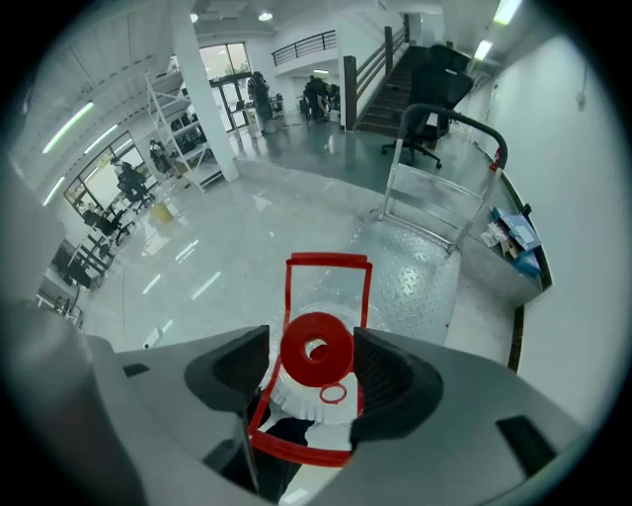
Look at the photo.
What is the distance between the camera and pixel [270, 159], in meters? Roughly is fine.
The camera is 1.50 m from pixel [270, 159].

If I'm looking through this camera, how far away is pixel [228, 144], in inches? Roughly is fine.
Roughly 65 in.

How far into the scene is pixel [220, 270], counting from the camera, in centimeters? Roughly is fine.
I'd estimate 102 cm.

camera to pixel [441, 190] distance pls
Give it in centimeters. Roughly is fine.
I'd estimate 54 cm.

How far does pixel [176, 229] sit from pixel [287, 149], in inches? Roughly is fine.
Roughly 68 in in a straight line.

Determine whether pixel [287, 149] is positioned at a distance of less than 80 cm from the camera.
no

